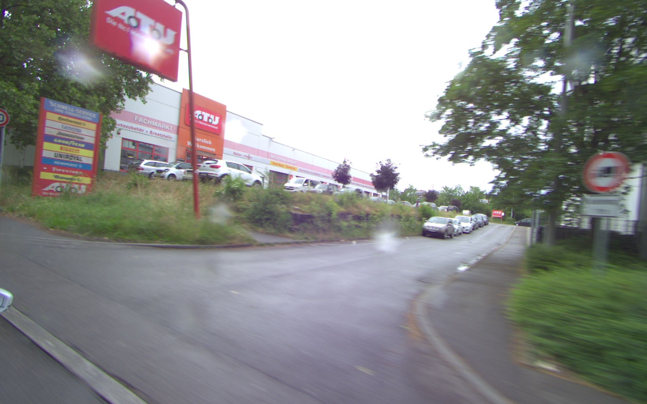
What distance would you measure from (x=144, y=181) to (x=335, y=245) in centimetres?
1329

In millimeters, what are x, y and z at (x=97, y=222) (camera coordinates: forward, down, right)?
(8547, 274, -5852)

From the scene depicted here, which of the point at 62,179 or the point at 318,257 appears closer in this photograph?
the point at 318,257

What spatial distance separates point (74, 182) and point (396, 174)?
24.0m

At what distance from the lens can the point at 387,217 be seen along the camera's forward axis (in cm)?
2152

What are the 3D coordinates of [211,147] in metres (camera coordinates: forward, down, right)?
(32.91, -6.08, -11.26)

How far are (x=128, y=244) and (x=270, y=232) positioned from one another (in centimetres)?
582

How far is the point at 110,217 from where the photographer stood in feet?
30.6

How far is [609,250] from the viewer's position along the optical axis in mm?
9533

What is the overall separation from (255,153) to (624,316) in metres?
37.4

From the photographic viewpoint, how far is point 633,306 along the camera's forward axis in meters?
3.68

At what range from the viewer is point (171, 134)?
2936cm

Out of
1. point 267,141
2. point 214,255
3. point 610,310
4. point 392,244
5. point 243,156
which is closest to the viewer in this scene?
point 610,310

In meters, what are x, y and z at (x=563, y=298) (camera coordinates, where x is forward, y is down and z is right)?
(4.34, 1.10, 3.12)

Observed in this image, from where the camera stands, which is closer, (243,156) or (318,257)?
(318,257)

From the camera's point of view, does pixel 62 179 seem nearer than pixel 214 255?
No

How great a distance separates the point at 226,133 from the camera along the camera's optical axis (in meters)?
34.7

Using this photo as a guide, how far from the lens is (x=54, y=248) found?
6.60m

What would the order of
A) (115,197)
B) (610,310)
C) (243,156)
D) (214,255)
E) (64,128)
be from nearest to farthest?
(610,310) < (214,255) < (115,197) < (64,128) < (243,156)

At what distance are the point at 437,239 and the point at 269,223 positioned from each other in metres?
15.0

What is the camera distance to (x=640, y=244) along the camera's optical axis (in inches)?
507

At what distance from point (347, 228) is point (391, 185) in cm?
1483

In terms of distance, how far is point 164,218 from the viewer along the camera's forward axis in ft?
31.4
